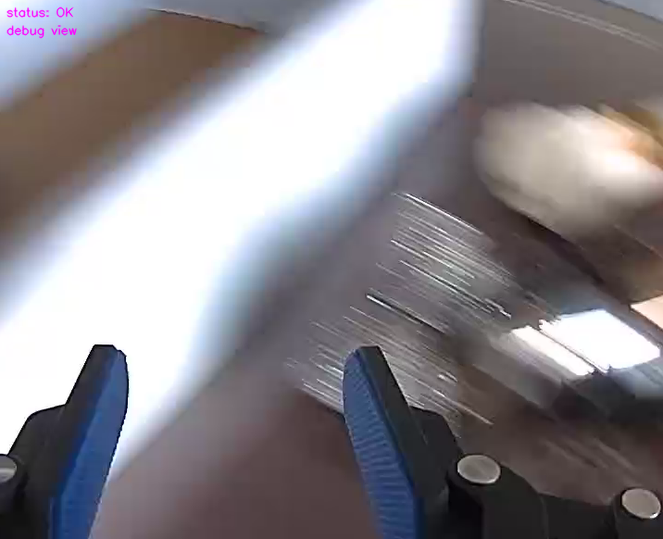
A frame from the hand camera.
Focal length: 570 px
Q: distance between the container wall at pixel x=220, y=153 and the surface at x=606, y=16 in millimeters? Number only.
484
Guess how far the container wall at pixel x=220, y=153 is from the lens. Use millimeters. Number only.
227
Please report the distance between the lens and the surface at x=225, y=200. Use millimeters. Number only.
243
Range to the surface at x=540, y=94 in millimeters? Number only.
443
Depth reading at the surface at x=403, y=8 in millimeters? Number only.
322
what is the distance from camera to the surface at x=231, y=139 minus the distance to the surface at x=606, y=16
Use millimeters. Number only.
-273
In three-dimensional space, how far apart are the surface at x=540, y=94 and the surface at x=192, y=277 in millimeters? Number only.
345
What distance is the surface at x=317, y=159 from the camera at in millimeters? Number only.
296
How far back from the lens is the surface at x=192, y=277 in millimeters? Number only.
243
